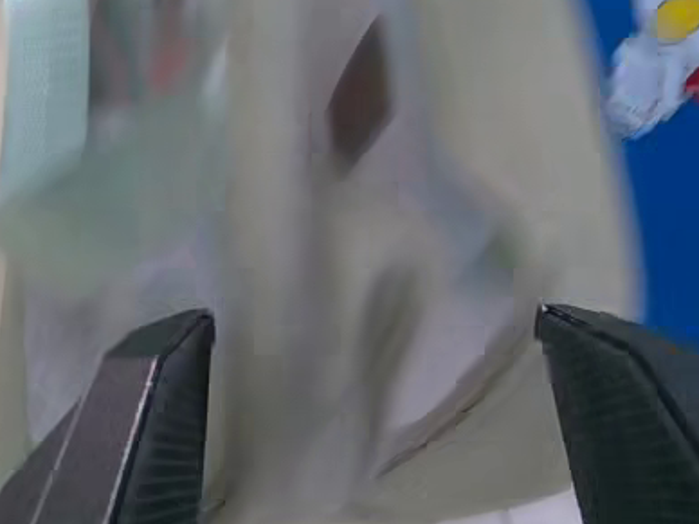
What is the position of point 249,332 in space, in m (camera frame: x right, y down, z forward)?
(-0.015, 0.010, 0.103)

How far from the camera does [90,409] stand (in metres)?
0.068

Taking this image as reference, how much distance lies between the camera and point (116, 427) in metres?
0.066

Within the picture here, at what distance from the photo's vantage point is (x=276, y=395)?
104mm

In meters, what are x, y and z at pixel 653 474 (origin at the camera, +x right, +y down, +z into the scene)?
(0.030, 0.021, 0.071)

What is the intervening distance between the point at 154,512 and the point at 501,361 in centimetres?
5.8

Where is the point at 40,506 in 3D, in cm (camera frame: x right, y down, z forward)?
(-2.7, 2.1, 5.8)

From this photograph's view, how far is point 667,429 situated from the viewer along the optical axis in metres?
0.070

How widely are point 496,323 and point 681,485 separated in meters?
0.041

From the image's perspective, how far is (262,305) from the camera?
101mm

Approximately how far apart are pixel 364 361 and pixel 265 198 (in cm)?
2.8

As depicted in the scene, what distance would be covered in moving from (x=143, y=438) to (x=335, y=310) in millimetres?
42

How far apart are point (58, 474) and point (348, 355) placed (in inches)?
1.99

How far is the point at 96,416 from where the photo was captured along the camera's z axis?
6.7 centimetres

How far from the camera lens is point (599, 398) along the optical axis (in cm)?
8.3

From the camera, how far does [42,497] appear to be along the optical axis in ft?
0.194

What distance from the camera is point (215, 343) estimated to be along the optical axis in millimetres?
98
